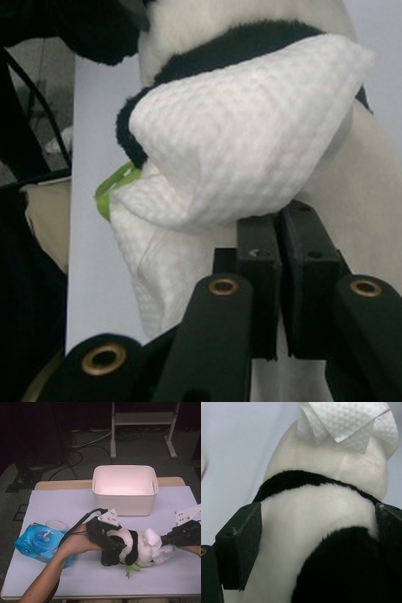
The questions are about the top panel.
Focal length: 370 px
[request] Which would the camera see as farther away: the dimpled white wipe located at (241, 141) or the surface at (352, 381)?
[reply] The dimpled white wipe located at (241, 141).
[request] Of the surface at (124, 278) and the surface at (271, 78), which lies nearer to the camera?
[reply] The surface at (271, 78).
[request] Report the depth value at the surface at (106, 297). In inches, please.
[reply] 9.5 inches.
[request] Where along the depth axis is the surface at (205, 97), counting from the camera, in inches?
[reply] 3.9 inches.
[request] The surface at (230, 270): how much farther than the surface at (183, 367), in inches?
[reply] 1.3 inches.
